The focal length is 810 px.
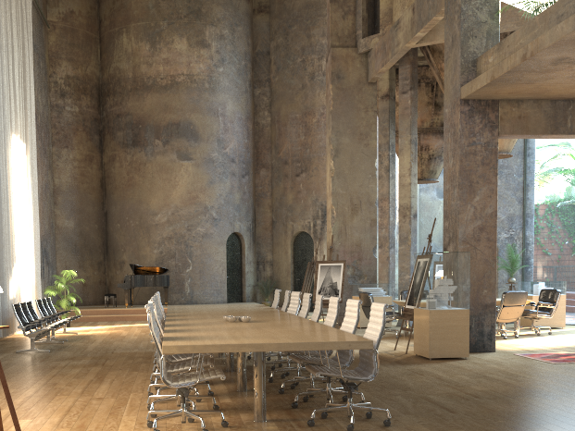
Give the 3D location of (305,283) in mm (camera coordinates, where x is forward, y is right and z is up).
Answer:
(19537, 422, -1626)

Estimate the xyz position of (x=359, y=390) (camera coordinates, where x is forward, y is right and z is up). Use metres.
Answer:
(8.68, 0.79, -1.89)

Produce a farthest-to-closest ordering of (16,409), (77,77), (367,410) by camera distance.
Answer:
(77,77), (16,409), (367,410)

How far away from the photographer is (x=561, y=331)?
16793 mm

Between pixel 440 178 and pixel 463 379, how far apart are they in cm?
1981

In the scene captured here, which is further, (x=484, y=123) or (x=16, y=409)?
(x=484, y=123)

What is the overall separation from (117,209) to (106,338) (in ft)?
34.5

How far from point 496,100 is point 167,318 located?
6398 mm

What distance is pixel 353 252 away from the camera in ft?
64.3

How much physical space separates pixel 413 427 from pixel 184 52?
20.9 metres

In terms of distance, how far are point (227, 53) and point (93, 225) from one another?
6882 millimetres

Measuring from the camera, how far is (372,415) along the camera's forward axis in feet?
23.4

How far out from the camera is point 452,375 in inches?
388

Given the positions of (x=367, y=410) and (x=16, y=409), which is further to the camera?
(x=16, y=409)

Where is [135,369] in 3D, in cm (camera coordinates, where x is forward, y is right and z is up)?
(1084, -207, -208)

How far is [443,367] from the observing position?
422 inches

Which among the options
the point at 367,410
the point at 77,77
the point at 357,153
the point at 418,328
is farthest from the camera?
the point at 77,77

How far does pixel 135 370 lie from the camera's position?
10736 mm

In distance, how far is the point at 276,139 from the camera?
27731 millimetres

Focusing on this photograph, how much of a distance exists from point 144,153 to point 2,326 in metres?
20.8

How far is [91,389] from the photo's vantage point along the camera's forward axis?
29.2 ft

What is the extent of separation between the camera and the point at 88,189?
1031 inches

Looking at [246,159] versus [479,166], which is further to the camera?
[246,159]
